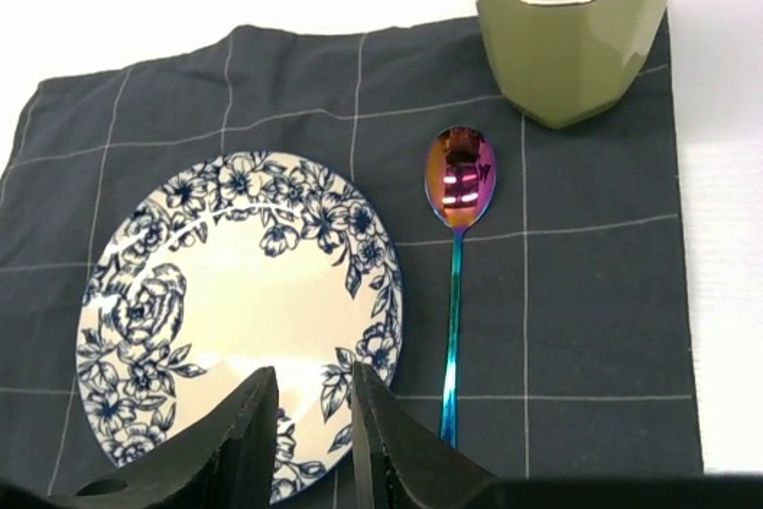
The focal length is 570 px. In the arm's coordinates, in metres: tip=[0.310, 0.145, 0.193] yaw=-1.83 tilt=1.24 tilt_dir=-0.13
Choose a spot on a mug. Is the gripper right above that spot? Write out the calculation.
Mug: pixel (570, 22)
Spot straight below the gripper: (433, 441)
Error right in the image ≈ 0.085 m
Error up in the image ≈ 0.146 m
Image right, in the arm's axes = (cos(yaw), sin(yaw)) = (cos(-1.83), sin(-1.83)) = (-0.256, -0.967)
Image up, in the arm's axes = (-sin(yaw), cos(yaw)) = (0.967, -0.256)
Move = error right × image right + error up × image up = 0.085 × (-0.256, -0.967) + 0.146 × (0.967, -0.256) = (0.119, -0.120) m
New position = tip + move = (0.310, 0.145) + (0.119, -0.120) = (0.429, 0.025) m
Distance to move = √(0.119² + (-0.120)²) = 0.169 m
Lined up (within 0.02 m)? 0.169 ≥ 0.02, so no
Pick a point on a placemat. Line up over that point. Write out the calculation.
Placemat: pixel (577, 373)
Spot straight below the gripper: (433, 441)
Error right in the image ≈ 0.073 m
Error up in the image ≈ 0.029 m
Image right, in the arm's axes = (cos(yaw), sin(yaw)) = (cos(-1.83), sin(-1.83)) = (-0.256, -0.967)
Image up, in the arm's axes = (-sin(yaw), cos(yaw)) = (0.967, -0.256)
Move = error right × image right + error up × image up = 0.073 × (-0.256, -0.967) + 0.029 × (0.967, -0.256) = (0.009, -0.078) m
New position = tip + move = (0.310, 0.145) + (0.009, -0.078) = (0.319, 0.067) m
Distance to move = √(0.009² + (-0.078)²) = 0.079 m
Lined up before moving (within 0.02 m)? 0.079 ≥ 0.02, so no
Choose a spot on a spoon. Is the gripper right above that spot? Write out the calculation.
Spoon: pixel (461, 156)
Spot straight below the gripper: (433, 441)
Error right in the image ≈ 0.031 m
Error up in the image ≈ 0.145 m
Image right, in the arm's axes = (cos(yaw), sin(yaw)) = (cos(-1.83), sin(-1.83)) = (-0.256, -0.967)
Image up, in the arm's axes = (-sin(yaw), cos(yaw)) = (0.967, -0.256)
Move = error right × image right + error up × image up = 0.031 × (-0.256, -0.967) + 0.145 × (0.967, -0.256) = (0.132, -0.067) m
New position = tip + move = (0.310, 0.145) + (0.132, -0.067) = (0.442, 0.078) m
Distance to move = √(0.132² + (-0.067)²) = 0.148 m
Lined up (within 0.02 m)? 0.148 ≥ 0.02, so no
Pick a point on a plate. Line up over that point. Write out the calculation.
Plate: pixel (255, 261)
Spot straight below the gripper: (433, 441)
Error right in the image ≈ -0.100 m
Error up in the image ≈ 0.112 m
Image right, in the arm's axes = (cos(yaw), sin(yaw)) = (cos(-1.83), sin(-1.83)) = (-0.256, -0.967)
Image up, in the arm's axes = (-sin(yaw), cos(yaw)) = (0.967, -0.256)
Move = error right × image right + error up × image up = -0.100 × (-0.256, -0.967) + 0.112 × (0.967, -0.256) = (0.134, 0.068) m
New position = tip + move = (0.310, 0.145) + (0.134, 0.068) = (0.444, 0.213) m
Distance to move = √(0.134² + 0.068²) = 0.150 m
Lined up before moving (within 0.02 m)? 0.150 ≥ 0.02, so no
